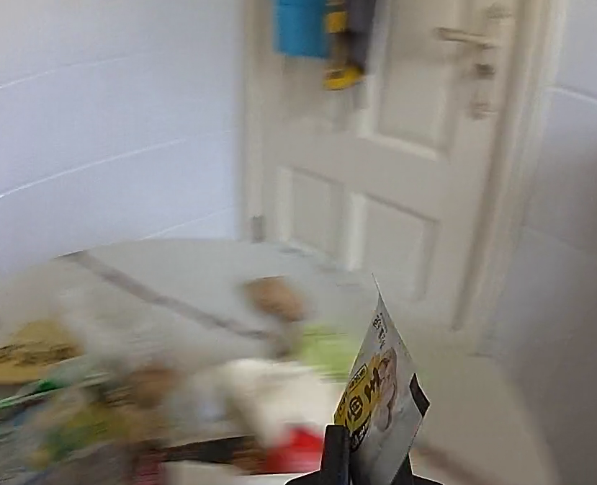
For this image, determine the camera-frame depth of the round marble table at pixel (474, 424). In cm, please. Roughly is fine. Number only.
26
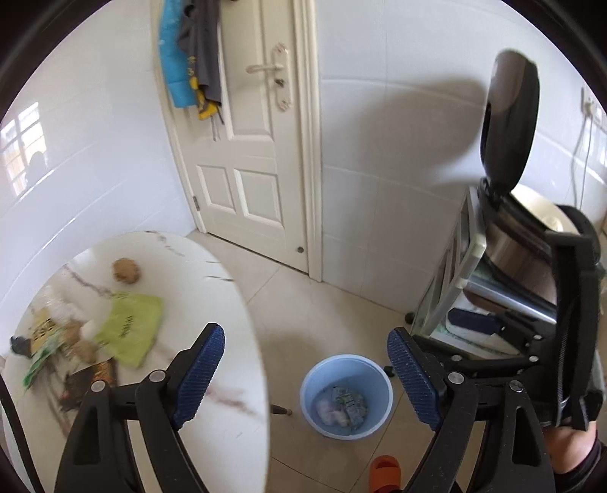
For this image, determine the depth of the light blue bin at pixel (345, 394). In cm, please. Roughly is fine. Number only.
73
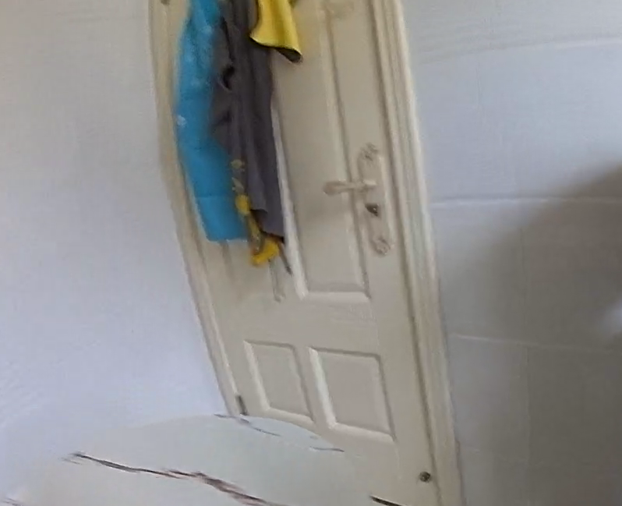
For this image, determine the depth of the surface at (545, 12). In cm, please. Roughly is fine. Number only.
81
